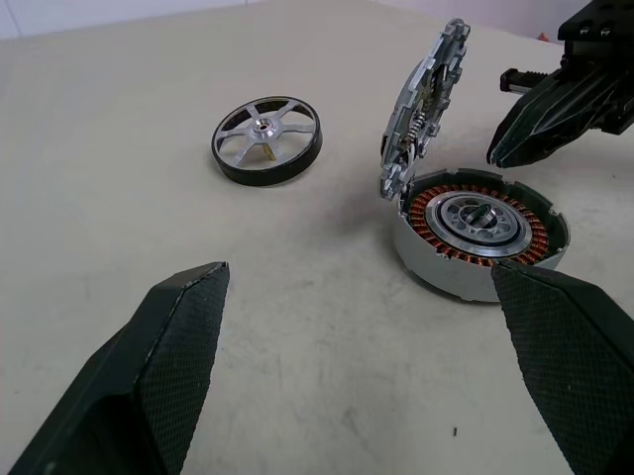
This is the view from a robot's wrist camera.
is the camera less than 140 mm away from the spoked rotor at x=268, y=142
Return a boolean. false
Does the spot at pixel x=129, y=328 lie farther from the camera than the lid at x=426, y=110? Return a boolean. false
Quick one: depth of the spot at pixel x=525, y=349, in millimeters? Roughly 87 mm.
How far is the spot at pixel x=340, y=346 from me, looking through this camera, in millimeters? Approximately 174 mm.
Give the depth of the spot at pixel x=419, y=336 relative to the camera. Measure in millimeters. It's about 180 mm away.
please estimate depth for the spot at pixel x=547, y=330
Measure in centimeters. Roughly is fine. 8 cm from the camera.
